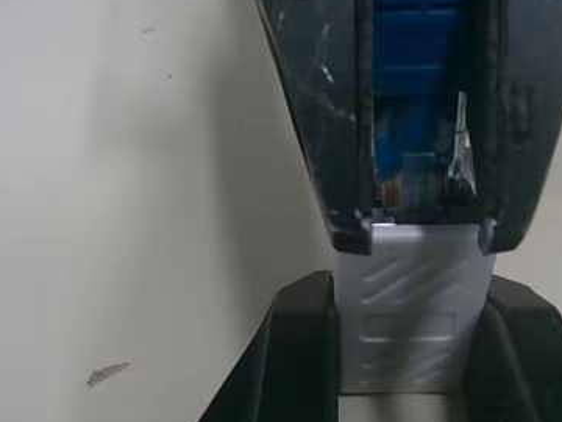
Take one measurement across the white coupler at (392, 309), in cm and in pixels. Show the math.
Real span ≈ 1.8 cm
Endpoints: (337, 309), (480, 309)
Span in pixels = 480 − 337 = 143 px
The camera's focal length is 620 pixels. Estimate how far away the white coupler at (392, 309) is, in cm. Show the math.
Distance from the camera = focal length × real span ÷ span in pixels = 620 × 1.8 ÷ 143 = 7.8 cm
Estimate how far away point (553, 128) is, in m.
0.06
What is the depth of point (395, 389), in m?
0.09
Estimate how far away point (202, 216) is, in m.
0.13
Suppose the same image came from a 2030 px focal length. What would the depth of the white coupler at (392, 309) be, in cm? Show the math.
Distance from the camera = focal length × real span ÷ span in pixels = 2030 × 1.8 ÷ 143 = 25.6 cm
